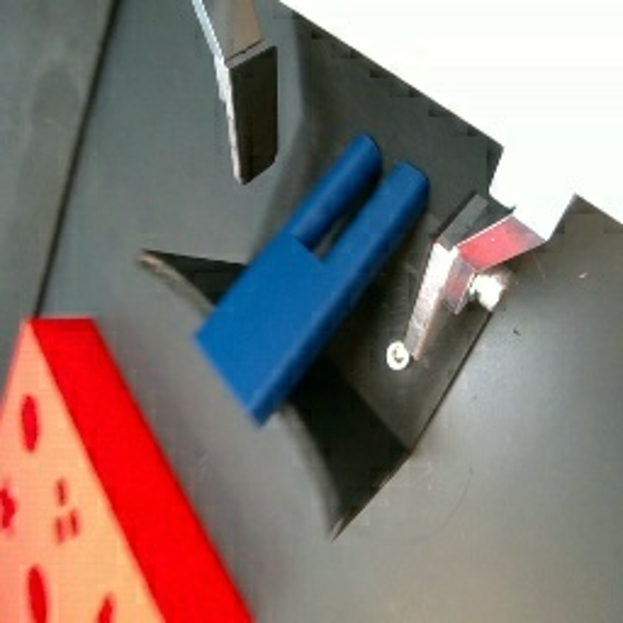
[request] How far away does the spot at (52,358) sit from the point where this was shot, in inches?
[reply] approximately 10.8 inches
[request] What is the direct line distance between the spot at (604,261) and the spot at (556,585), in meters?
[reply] approximately 0.096 meters
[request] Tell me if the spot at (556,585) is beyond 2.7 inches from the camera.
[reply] yes
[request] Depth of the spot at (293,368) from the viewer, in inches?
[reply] approximately 5.4 inches
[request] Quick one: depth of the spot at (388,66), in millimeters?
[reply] approximately 84 millimeters
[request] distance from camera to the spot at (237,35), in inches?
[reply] approximately 5.4 inches
